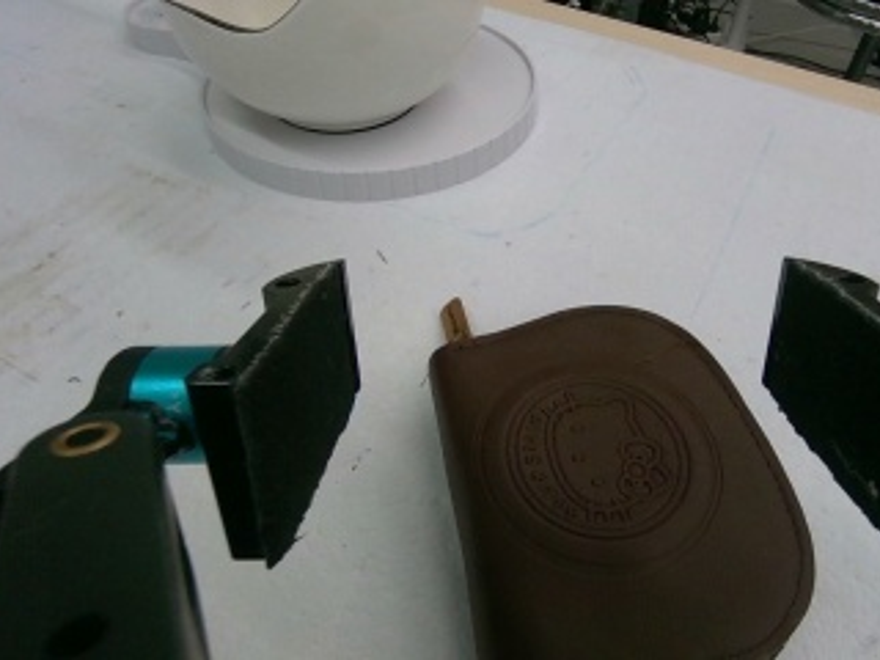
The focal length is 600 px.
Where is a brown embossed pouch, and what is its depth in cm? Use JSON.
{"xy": [636, 551], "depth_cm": 13.5}
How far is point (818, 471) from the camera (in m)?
0.180
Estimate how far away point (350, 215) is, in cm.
25.2
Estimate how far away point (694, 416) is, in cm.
16.0
